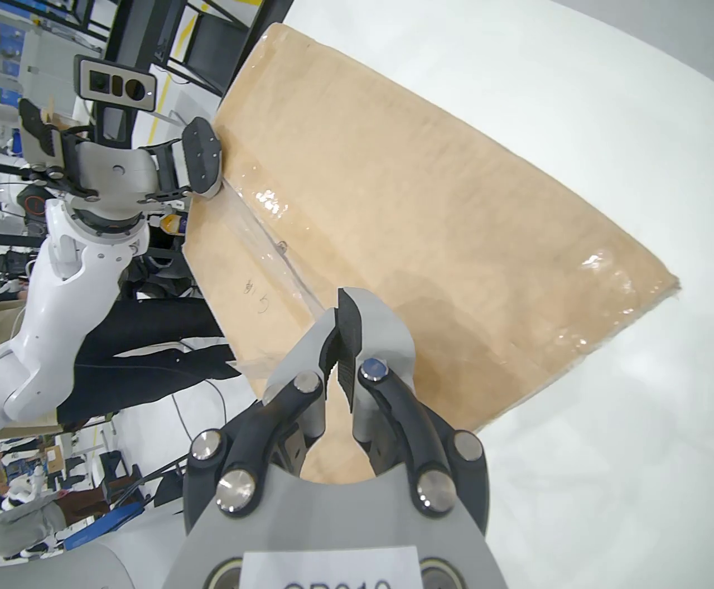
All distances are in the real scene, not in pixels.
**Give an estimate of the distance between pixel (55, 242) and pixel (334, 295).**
14.0in

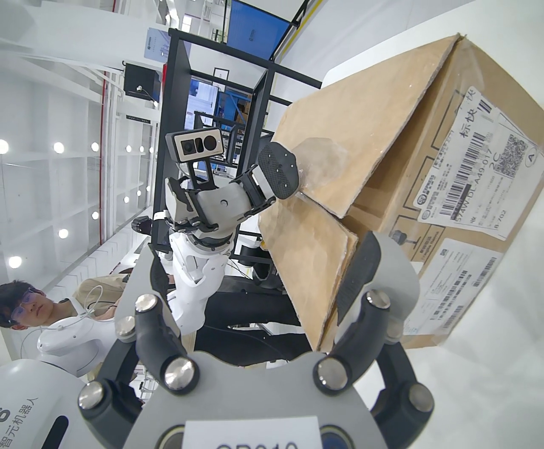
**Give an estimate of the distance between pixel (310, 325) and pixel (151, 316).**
5.8in

